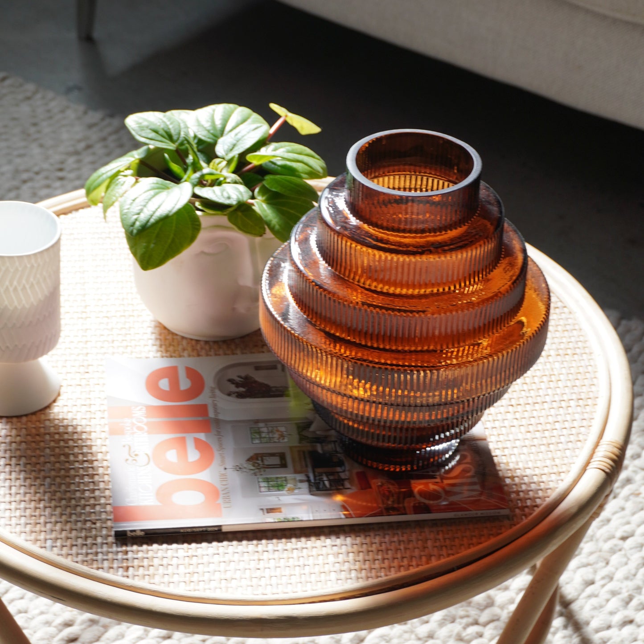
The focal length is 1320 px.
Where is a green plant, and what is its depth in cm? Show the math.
Pixel: (207, 176)
Edges: (87, 198), (318, 157)
Apparent size = sqrt((318 - 87)^2 + (198 - 157)^2) = 235 px
Physical size: about 17.9 cm
Distance from the camera = focal length * physical size / apparent size = 1320 * 17.9 / 235 = 100.5 cm
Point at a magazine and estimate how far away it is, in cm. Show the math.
Pixel: (260, 457)
Edges: (109, 428), (506, 502)
Apparent size = sqrt((506 - 109)^2 + (502 - 428)^2) = 404 px
Physical size: about 29.0 cm
Distance from the camera = focal length * physical size / apparent size = 1320 * 29.0 / 404 = 94.8 cm
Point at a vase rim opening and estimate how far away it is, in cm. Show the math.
Pixel: (415, 141)
Edges: (346, 157), (481, 166)
Apparent size = sqrt((481 - 346)^2 + (166 - 157)^2) = 135 px
Physical size: about 9.2 cm
Distance from the camera = focal length * physical size / apparent size = 1320 * 9.2 / 135 = 90.0 cm
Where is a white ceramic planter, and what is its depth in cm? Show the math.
Pixel: (209, 283)
Edges: (156, 318), (277, 240)
Apparent size = sqrt((277 - 156)^2 + (318 - 240)^2) = 144 px
Physical size: about 11.2 cm
Distance from the camera = focal length * physical size / apparent size = 1320 * 11.2 / 144 = 102.7 cm
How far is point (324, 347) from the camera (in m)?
0.875
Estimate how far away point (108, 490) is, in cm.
92.6
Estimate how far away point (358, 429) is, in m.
0.923
